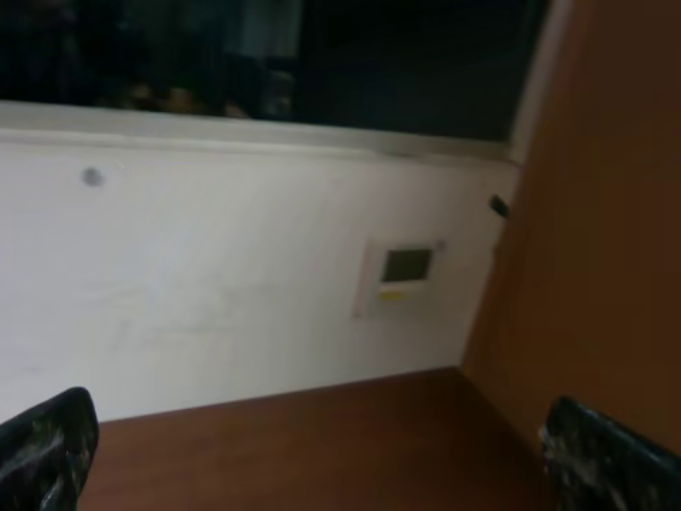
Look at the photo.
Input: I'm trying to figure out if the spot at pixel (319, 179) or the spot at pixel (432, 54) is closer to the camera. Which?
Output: the spot at pixel (319, 179)
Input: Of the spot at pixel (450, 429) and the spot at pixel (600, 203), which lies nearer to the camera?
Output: the spot at pixel (600, 203)
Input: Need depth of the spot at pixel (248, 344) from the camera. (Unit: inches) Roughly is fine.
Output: 25 in
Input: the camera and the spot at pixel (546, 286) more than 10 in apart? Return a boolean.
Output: true
